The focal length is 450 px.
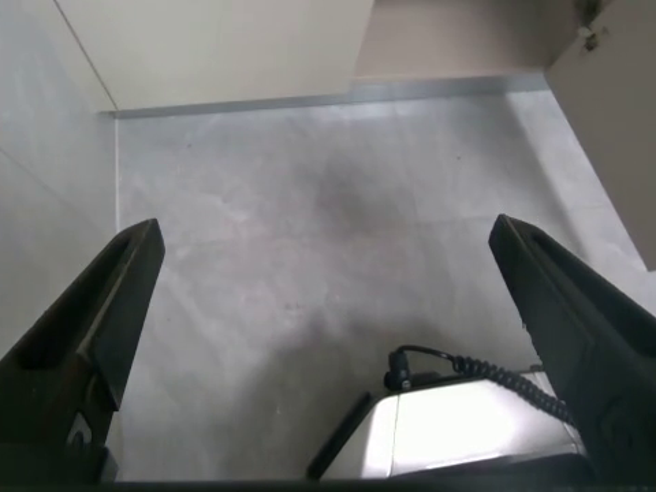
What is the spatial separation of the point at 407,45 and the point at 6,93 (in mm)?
617

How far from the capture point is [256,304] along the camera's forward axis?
2.560ft

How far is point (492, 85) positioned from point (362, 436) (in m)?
0.732

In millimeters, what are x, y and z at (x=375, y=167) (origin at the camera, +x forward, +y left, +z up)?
(875, -90, 152)

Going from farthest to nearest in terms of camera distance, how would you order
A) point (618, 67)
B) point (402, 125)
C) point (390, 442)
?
point (402, 125), point (618, 67), point (390, 442)

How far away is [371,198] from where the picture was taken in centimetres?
86.0

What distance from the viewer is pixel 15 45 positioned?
464 millimetres

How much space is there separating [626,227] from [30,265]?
34.57 inches

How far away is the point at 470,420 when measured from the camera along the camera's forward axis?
1.745ft

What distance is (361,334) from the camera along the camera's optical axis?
0.793m

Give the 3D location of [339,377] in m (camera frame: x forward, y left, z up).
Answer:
(0.769, -0.020, -0.227)

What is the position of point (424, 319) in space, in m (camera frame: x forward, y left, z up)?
(0.816, -0.172, -0.132)

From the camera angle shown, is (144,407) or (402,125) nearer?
(144,407)

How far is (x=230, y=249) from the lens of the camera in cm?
79.8

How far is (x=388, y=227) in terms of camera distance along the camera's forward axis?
851mm

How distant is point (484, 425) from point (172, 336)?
50.1 centimetres

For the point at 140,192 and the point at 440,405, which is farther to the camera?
the point at 140,192

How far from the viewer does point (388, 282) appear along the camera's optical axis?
2.700 feet

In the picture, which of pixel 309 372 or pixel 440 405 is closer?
pixel 440 405

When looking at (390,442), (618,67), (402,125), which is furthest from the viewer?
(402,125)

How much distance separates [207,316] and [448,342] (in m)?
0.431

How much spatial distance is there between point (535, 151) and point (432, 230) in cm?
28.1

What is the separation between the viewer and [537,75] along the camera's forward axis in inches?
34.77
